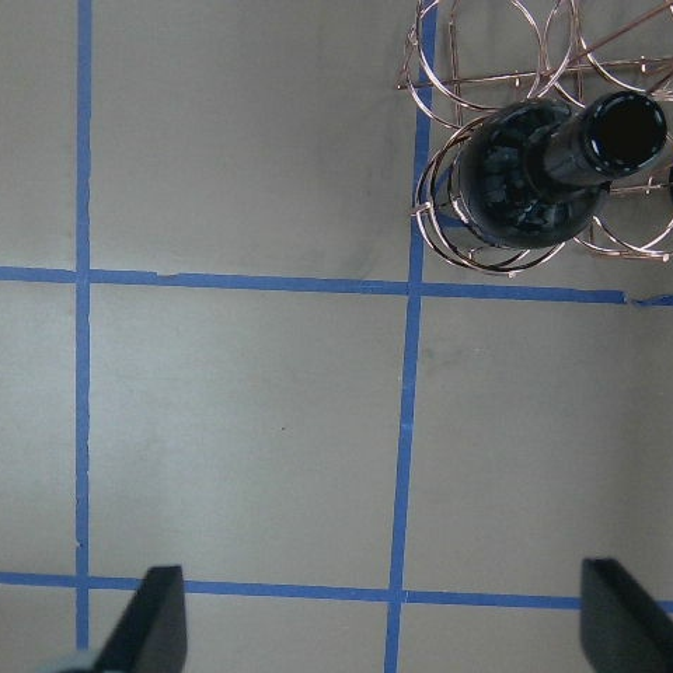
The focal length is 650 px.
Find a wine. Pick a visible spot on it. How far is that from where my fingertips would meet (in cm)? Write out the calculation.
Where the fingertips would meet: at (378, 576), depth: about 16.0 cm
Wine: at (540, 164), depth: about 27.3 cm
Forward = object depth - fingertip depth = 27.3 - 16.0 = 11.3 cm
Right of the fingertips: about 7.6 cm
Down from the fingertips: about -13.1 cm
Straight-line distance = sqrt(forward^2 + right^2 + down^2) = sqrt(11.3^2 + 7.6^2 + (-13.1)^2) = 18.9 cm
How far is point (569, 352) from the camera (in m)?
0.48
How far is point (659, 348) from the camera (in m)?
0.48
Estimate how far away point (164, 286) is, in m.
0.48
